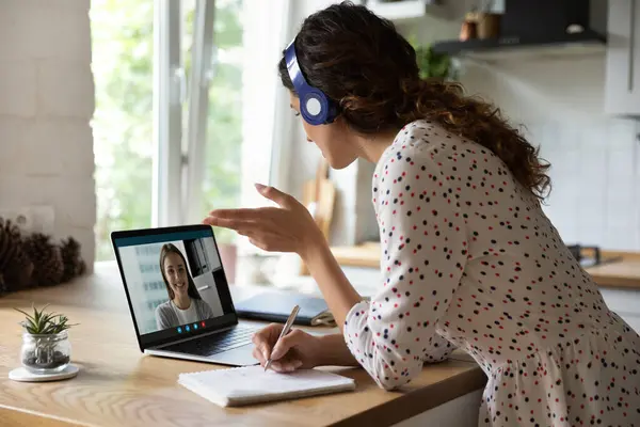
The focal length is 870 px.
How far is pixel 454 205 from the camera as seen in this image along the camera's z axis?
127 cm

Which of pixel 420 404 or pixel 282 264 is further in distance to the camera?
pixel 282 264

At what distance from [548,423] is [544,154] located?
258cm

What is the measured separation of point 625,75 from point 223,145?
1607mm

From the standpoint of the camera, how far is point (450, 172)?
1.28m

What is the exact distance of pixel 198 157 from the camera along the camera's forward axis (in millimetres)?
3371

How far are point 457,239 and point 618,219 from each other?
2610 mm

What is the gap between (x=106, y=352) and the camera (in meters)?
1.56

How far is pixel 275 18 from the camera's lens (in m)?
3.89

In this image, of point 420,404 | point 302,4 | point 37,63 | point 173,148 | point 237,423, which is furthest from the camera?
point 302,4

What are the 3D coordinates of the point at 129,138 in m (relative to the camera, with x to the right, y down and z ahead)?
(-0.68, -0.27, 3.12)

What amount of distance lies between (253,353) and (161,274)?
0.87ft

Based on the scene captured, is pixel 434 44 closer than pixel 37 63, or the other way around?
pixel 37 63

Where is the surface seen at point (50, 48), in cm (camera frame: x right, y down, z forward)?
(-78, -47, 252)

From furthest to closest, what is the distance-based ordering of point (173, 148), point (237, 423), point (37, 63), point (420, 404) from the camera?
1. point (173, 148)
2. point (37, 63)
3. point (420, 404)
4. point (237, 423)

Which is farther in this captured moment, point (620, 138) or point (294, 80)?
point (620, 138)

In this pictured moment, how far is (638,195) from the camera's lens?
3.61 m

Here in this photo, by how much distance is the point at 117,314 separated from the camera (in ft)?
6.40

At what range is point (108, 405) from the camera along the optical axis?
1212mm

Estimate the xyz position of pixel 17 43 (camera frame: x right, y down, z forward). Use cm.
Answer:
(-84, -47, 244)

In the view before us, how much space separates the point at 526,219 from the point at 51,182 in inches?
64.3

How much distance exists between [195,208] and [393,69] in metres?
2.03

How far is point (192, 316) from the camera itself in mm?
1680
